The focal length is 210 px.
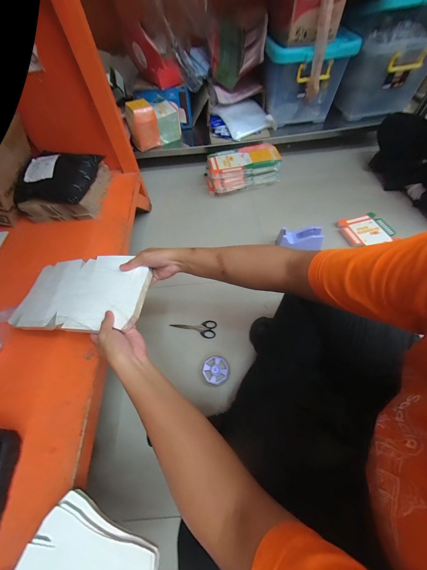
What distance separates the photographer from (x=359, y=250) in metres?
0.286

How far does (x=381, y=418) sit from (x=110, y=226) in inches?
30.73

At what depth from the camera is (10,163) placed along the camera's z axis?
632 millimetres

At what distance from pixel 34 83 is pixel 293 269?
931 millimetres

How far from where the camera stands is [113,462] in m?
0.506

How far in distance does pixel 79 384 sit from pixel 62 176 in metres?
0.609

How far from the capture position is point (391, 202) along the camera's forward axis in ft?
3.250

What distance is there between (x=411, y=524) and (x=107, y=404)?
606mm

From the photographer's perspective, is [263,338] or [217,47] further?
[217,47]

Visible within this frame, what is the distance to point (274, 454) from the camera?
475 mm

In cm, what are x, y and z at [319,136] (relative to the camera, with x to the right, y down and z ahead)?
(56.4, -78.6, 110.8)

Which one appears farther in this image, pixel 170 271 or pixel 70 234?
pixel 70 234

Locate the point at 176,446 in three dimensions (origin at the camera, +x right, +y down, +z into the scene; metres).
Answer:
(-0.048, 0.211, 0.272)

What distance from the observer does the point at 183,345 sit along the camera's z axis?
2.115 ft

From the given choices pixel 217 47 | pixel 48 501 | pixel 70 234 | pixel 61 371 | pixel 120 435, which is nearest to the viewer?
pixel 48 501

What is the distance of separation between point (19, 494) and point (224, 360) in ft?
1.503

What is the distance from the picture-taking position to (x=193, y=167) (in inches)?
43.87

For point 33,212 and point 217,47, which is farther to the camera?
point 217,47

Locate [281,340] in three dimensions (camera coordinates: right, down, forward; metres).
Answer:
(0.184, 0.150, 0.561)

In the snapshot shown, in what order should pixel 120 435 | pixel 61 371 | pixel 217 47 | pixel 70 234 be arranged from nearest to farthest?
pixel 61 371
pixel 120 435
pixel 70 234
pixel 217 47

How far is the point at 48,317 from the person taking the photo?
445mm

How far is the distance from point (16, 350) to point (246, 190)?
3.348ft

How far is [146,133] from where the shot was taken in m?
0.972
